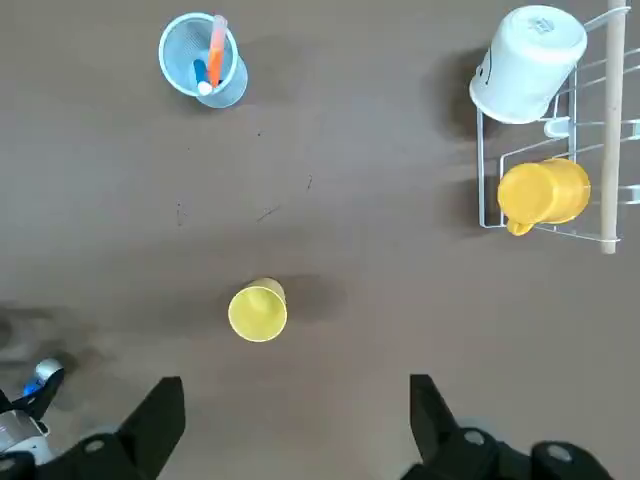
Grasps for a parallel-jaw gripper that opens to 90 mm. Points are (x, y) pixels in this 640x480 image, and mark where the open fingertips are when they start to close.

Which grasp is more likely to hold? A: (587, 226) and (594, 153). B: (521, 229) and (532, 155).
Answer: B

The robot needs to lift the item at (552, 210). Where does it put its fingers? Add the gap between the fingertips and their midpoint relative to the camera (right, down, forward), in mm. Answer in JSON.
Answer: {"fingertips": [[546, 229], [551, 153]], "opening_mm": 84, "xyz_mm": [251, -54, 424]}

